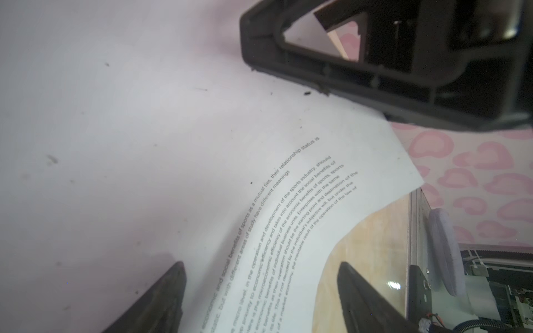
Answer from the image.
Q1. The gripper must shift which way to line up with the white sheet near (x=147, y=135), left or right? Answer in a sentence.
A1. In the photo, the white sheet near (x=147, y=135) is found to the left of the gripper.

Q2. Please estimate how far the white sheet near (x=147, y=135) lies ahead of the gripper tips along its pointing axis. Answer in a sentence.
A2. Only counting the approach direction, the white sheet near (x=147, y=135) is forward of the fingertip plane by 2.8 centimeters.

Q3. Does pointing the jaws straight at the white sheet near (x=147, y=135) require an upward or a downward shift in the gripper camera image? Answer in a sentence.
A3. Pointing the TCP at the white sheet near (x=147, y=135) means moving it in the image up.

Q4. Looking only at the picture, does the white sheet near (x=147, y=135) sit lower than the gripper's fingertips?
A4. No.

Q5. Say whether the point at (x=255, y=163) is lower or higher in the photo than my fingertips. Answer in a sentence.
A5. In the photo, the point at (x=255, y=163) appears higher than the fingertips.

